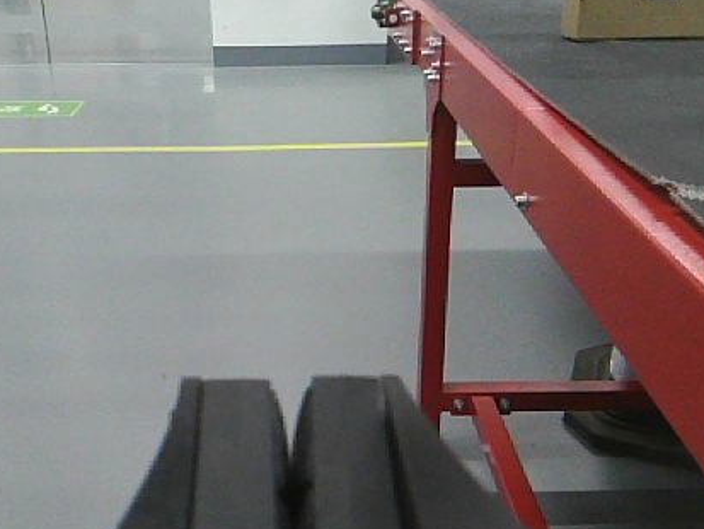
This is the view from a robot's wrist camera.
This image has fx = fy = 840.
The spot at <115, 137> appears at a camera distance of 126.0 in.
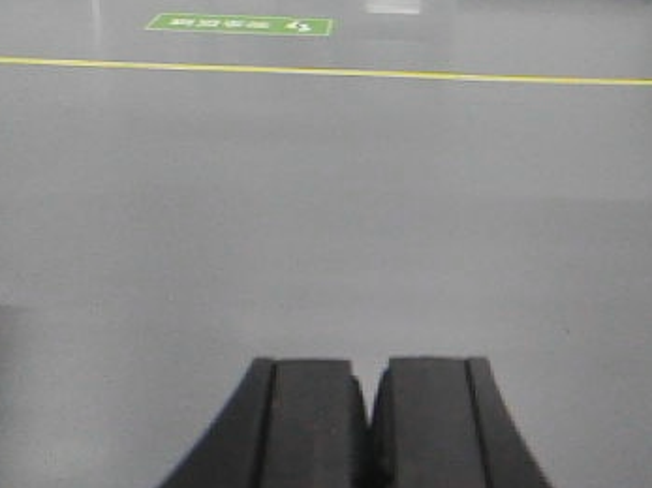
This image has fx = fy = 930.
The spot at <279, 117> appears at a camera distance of 109.7 in.
